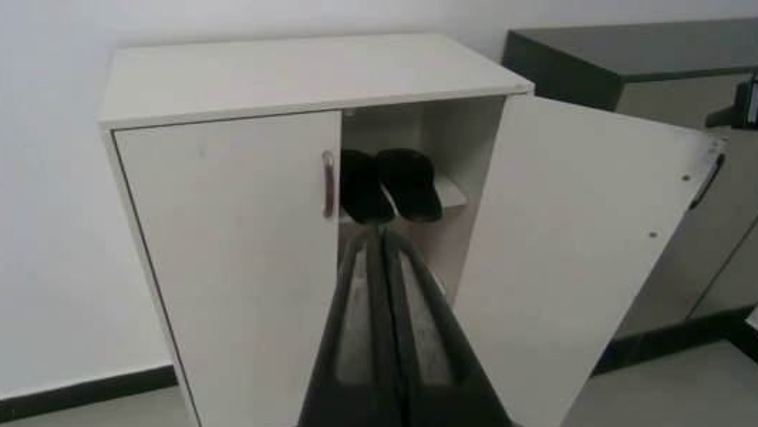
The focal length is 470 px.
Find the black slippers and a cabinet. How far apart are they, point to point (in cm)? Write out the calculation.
Black slippers: pixel (390, 182), depth ~ 82.5 cm
Cabinet: pixel (302, 71), depth ~ 61.3 cm
Offset in the image plane ~ 17.5 cm
Depth offset = 82.5 - 61.3 = 21.2 cm
Distance = sqrt(offset in the image plane**2 + depth offset**2) = sqrt(17.5**2 + 21.2**2) = 27.5 cm
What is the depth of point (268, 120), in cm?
52.6
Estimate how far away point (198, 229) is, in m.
0.58
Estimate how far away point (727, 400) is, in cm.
129.9
